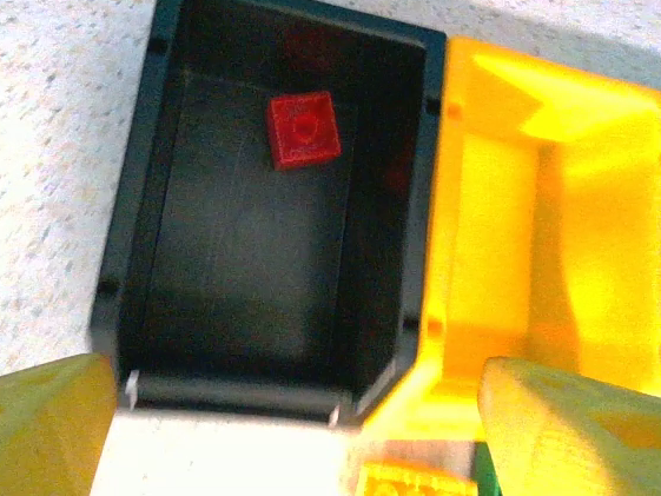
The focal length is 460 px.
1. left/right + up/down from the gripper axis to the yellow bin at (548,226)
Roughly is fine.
Right 15 centimetres, down 6 centimetres.
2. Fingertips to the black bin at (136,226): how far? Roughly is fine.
Roughly 9 centimetres.
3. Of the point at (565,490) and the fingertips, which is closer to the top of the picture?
The fingertips.
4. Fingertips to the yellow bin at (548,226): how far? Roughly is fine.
Roughly 23 centimetres.
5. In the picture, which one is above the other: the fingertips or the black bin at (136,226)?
The black bin at (136,226).
